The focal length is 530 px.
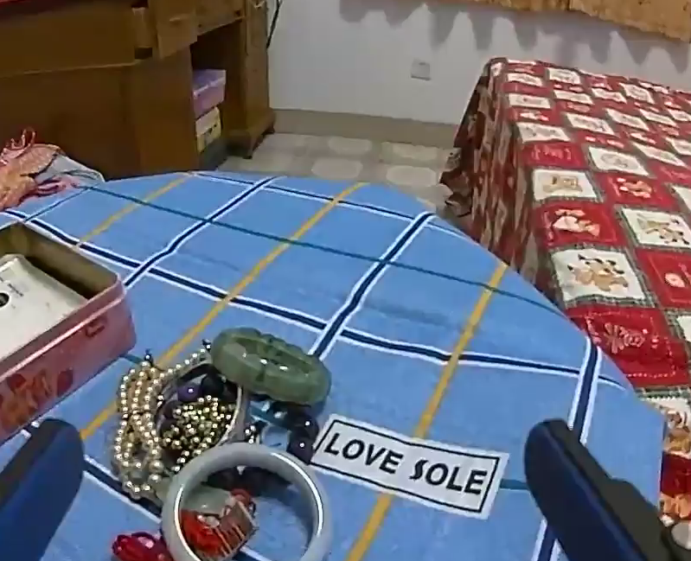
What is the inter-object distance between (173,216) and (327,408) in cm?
25.0

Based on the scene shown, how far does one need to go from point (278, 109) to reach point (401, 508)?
7.692ft

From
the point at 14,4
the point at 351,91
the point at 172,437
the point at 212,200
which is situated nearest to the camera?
the point at 172,437

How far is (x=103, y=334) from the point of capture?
29.3 centimetres

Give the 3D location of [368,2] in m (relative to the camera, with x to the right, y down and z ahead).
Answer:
(0.117, -1.165, 2.013)

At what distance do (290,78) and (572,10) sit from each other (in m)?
1.278

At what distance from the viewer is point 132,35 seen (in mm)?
1092

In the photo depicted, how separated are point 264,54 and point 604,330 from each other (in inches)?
81.83

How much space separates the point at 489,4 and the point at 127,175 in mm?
1596

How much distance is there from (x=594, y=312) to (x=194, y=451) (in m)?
0.309

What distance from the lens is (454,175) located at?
5.186ft

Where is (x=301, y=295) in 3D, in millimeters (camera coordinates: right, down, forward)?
(-30, 10, 361)

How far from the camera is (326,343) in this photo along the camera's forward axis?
0.326 metres

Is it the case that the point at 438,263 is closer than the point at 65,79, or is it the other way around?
the point at 438,263

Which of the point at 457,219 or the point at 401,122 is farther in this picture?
the point at 401,122

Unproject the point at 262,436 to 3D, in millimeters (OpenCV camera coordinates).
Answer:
(-42, 82, 266)

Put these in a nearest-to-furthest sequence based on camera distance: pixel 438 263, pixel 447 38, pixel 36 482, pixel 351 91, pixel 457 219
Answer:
1. pixel 36 482
2. pixel 438 263
3. pixel 457 219
4. pixel 447 38
5. pixel 351 91

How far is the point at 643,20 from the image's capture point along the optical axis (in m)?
1.748

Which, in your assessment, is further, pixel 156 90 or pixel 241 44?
pixel 241 44

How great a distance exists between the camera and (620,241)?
1.530 ft

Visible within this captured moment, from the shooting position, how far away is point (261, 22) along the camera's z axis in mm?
2007

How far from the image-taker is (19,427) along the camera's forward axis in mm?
251

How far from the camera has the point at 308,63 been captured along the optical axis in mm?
2218
